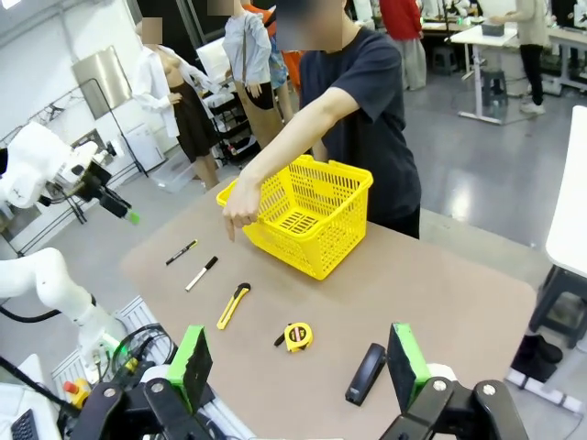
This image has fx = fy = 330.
Out of the point at [551, 371] and the point at [454, 389], which one is the farther away?
The point at [551, 371]
Out of the point at [535, 404] and the point at [503, 58], which is closer in?
The point at [535, 404]
From where the camera sits, does the point at [62, 229] lie nearer than the point at [502, 368]?
Nope
Distance between the point at [454, 389] and the point at [502, 368] please
I need it in inches.
Approximately 23.0 in
